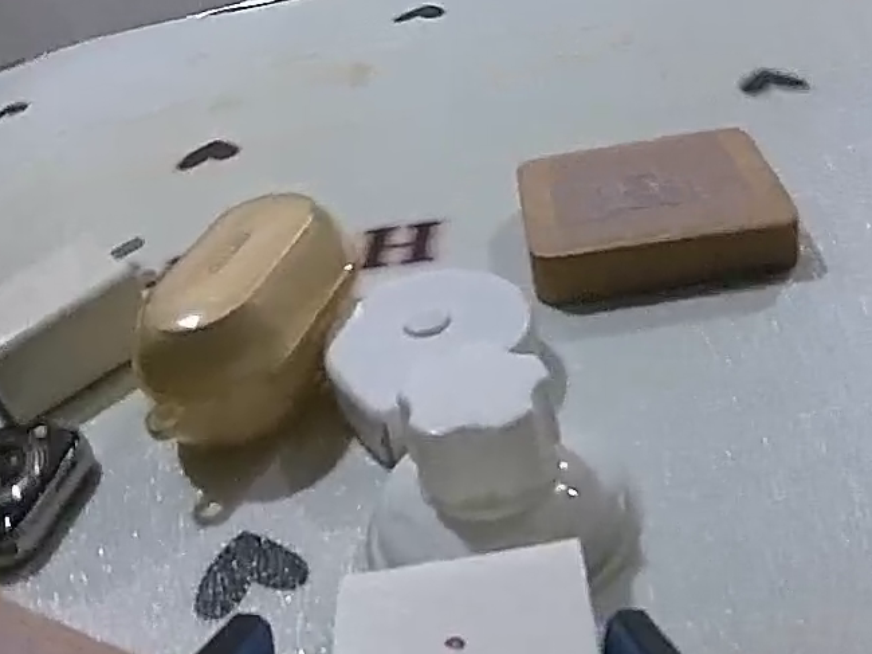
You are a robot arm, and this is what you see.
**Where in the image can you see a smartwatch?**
(11,497)

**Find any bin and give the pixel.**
no bin visible

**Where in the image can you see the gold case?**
(243,316)

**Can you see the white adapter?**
yep

